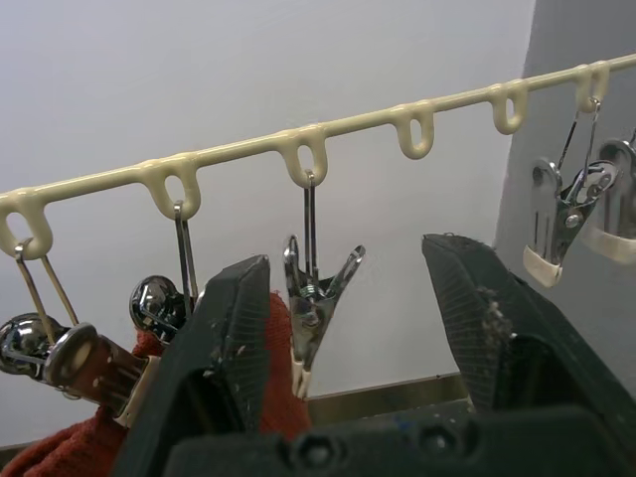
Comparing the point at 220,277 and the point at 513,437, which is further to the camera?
the point at 220,277

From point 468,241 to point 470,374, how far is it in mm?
30

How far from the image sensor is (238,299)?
7.9cm

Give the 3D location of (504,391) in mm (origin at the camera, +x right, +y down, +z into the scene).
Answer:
(32, 27, 68)

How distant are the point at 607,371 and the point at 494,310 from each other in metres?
0.02

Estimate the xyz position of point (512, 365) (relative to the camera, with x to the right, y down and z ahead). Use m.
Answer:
(0.032, 0.022, 0.066)

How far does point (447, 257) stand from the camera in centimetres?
9.0

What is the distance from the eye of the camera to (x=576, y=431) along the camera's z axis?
50mm

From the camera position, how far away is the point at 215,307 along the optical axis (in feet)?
0.25

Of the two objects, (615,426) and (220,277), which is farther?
(220,277)

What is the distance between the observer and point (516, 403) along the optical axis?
68 mm

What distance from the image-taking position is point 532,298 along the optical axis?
7.0cm

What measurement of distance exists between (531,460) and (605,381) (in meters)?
0.02

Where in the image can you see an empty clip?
(313, 308)

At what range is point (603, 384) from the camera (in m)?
0.06

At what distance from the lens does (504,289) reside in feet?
0.24
